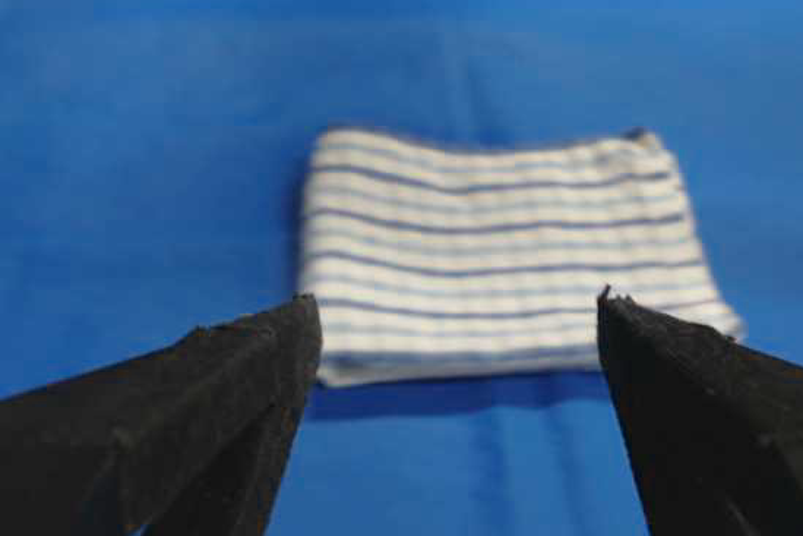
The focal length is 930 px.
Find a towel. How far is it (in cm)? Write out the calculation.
Pixel: (505, 249)
Endpoints: (298, 260), (695, 234)
Apparent size = sqrt((695 - 298)^2 + (260 - 234)^2) = 398 px
True size: about 18.1 cm
Depth = focal length * true size / apparent size = 930 * 18.1 / 398 = 42.3 cm
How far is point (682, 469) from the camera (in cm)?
13.3
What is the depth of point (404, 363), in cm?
37.7
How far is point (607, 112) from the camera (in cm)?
50.5
